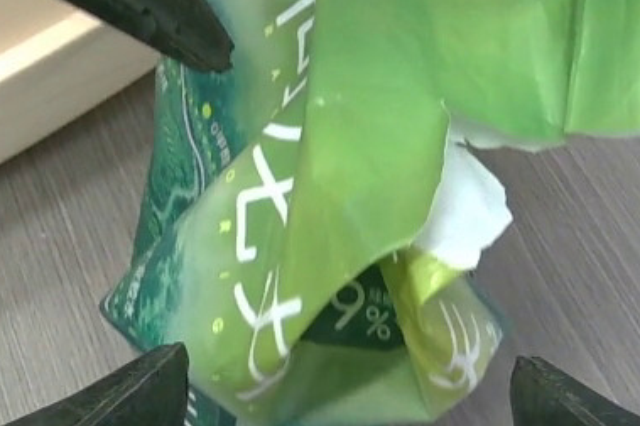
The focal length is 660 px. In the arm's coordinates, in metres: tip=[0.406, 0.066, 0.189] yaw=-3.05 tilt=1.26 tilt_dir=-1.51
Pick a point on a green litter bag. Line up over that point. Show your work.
Green litter bag: pixel (411, 24)
Going straight down, the gripper lands at: (333, 407)
Offset right in the image ≈ 0.011 m
Offset up in the image ≈ 0.072 m
Image right, in the arm's axes = (cos(yaw), sin(yaw)) = (cos(-3.05), sin(-3.05)) = (-0.996, -0.091)
Image up, in the arm's axes = (-sin(yaw), cos(yaw)) = (0.091, -0.996)
Move = offset right * image right + offset up * image up = 0.011 * (-0.996, -0.091) + 0.072 * (0.091, -0.996) = (-0.004, -0.073) m
New position = tip + move = (0.406, 0.066) + (-0.004, -0.073) = (0.402, -0.007) m
Length of the move = sqrt((-0.004)^2 + (-0.073)^2) = 0.073 m
Lined up before moving (within 0.02 m)? 0.073 >= 0.02, so no
